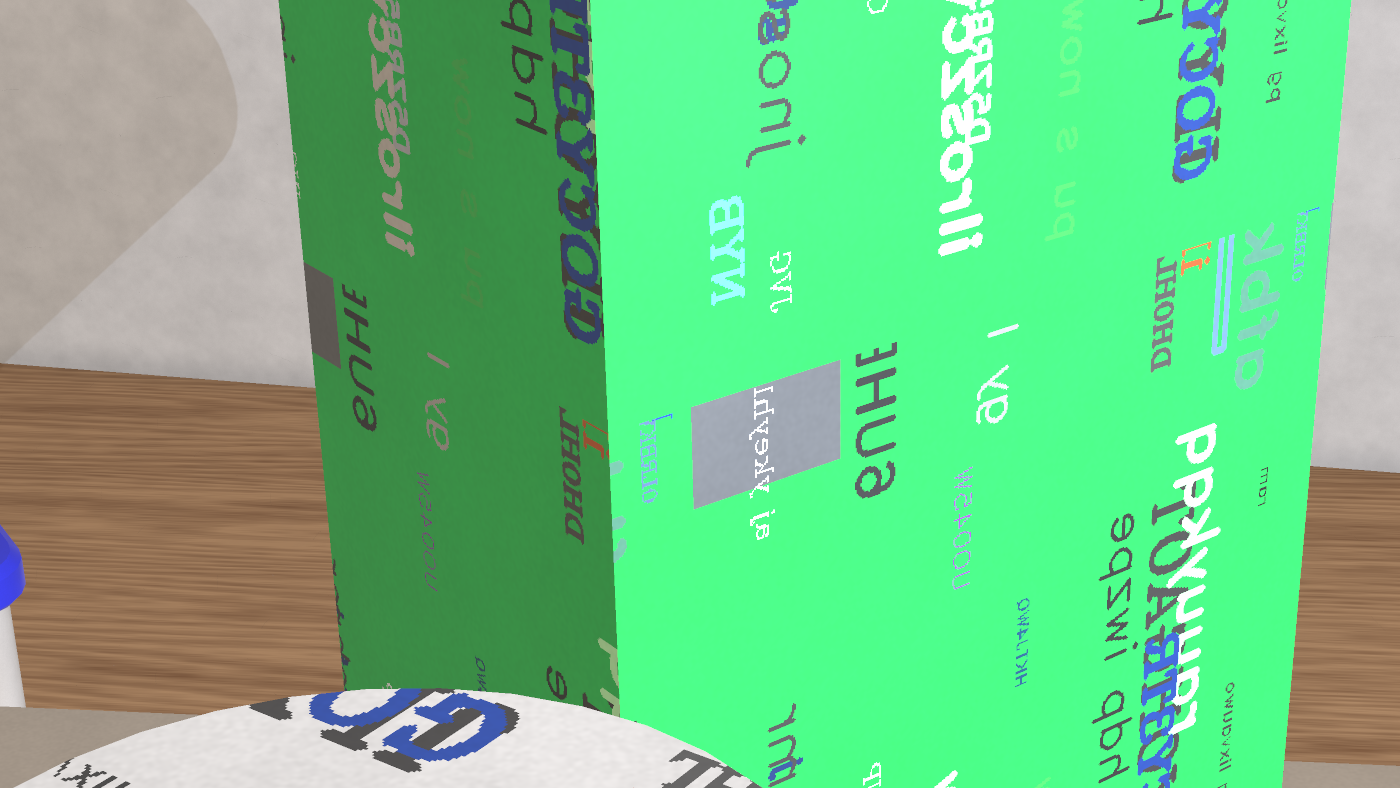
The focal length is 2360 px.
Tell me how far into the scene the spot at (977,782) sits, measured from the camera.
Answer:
27.5 centimeters.
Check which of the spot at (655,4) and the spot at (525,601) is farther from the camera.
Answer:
The spot at (525,601).
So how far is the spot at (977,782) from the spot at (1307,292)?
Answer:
7.1 centimeters.
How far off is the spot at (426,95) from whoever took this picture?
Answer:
23.7 centimeters.
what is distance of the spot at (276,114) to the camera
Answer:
272.7 centimeters.
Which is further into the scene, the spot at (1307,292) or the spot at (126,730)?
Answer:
The spot at (126,730).
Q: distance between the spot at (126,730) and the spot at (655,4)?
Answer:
21.5 centimeters.
